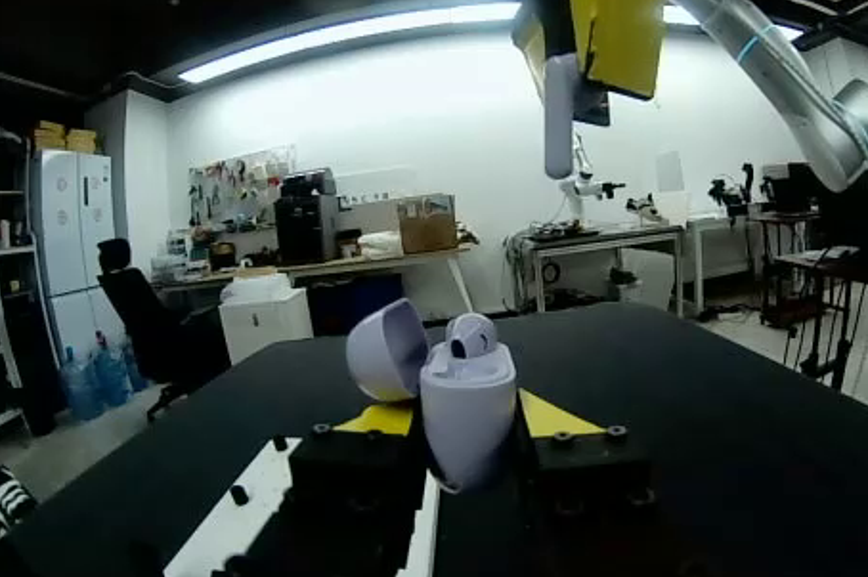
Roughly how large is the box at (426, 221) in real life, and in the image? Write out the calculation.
Physical span: about 35.1 cm
Edges: (423, 195), (430, 252)
Span in the image = sqrt((430 - 423)^2 + (252 - 195)^2) = 57 px
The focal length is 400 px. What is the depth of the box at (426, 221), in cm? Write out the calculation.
Depth = focal length * physical span / span in the image = 400 * 35.1 / 57 = 246.3 cm
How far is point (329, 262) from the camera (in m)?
2.549
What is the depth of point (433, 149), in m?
3.087
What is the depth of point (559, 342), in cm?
52.8
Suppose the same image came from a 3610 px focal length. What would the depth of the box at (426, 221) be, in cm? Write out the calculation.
Depth = focal length * physical span / span in the image = 3610 * 35.1 / 57 = 2223.0 cm
